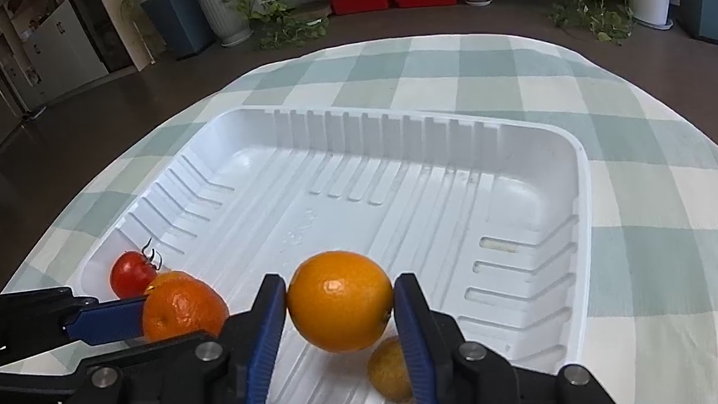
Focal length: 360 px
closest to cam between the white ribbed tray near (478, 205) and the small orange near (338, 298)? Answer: The small orange
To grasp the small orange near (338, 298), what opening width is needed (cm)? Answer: Around 3.5 cm
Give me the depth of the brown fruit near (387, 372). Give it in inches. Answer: Around 4.8 in
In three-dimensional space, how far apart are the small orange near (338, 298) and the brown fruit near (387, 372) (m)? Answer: Around 0.041 m
